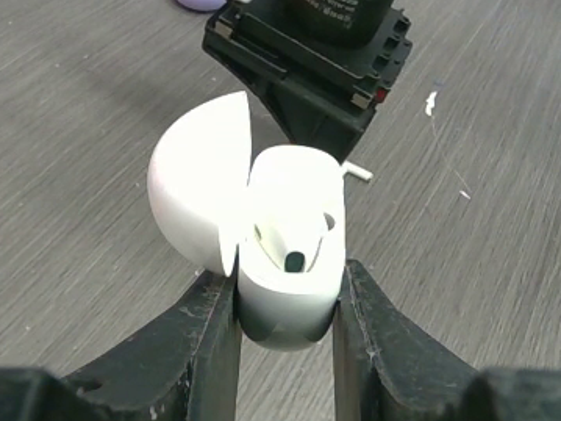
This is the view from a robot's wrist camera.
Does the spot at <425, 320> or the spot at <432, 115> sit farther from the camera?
the spot at <432, 115>
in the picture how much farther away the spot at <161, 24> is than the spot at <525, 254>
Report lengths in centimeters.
8 centimetres
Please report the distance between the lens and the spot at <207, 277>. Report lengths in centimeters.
13 centimetres
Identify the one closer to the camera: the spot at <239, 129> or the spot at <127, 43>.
the spot at <239, 129>
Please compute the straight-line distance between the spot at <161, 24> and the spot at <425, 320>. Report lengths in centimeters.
29 centimetres
